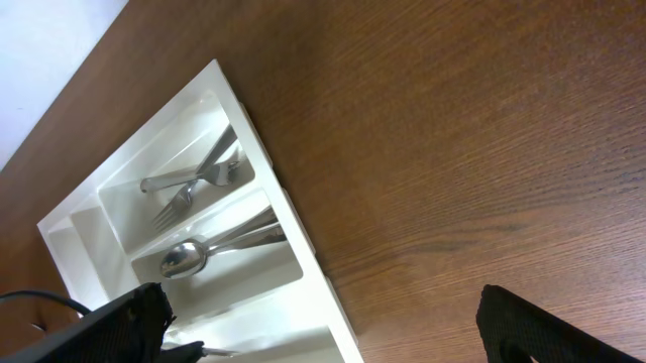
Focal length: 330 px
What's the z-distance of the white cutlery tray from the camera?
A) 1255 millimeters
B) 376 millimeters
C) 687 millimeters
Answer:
B)
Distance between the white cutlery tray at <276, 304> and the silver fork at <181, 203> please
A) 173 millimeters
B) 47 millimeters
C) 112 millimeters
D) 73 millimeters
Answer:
A)
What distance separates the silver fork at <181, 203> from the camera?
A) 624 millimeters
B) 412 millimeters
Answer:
B)
